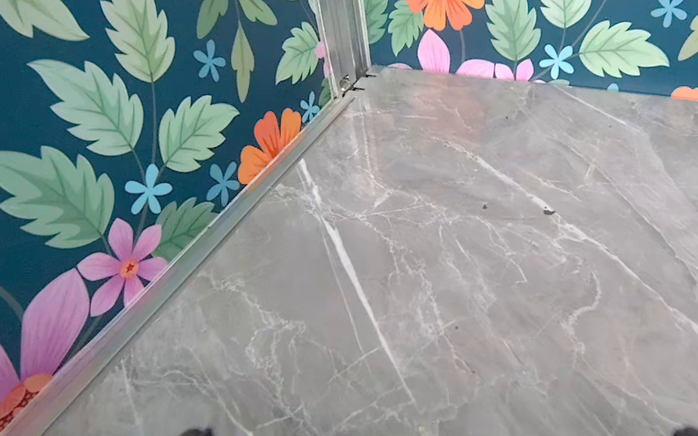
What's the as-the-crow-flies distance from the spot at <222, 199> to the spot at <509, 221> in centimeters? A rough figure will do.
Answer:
roughly 25 centimetres
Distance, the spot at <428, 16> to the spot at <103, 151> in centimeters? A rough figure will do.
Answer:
roughly 30 centimetres
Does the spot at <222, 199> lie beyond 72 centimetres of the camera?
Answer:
no
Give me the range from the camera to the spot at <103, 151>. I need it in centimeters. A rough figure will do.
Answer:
roughly 33 centimetres
